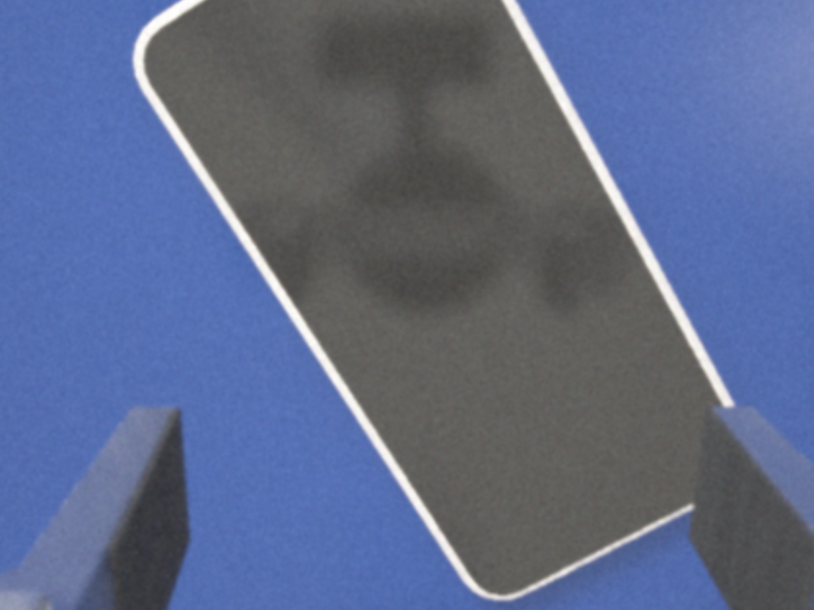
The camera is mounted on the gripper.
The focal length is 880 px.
- Exercise: find the lateral displacement from the fingertips to pixel (494,290).
- right 0.015 m
- closer to the fingers: pixel (403,344) or pixel (74,438)
- pixel (403,344)
- Forward distance along the gripper's pointing direction, fingertips to the phone?
- approximately 0.062 m
- Would the gripper still be short of pixel (494,290) after advancing 0.03 m in the direction it points?
- yes
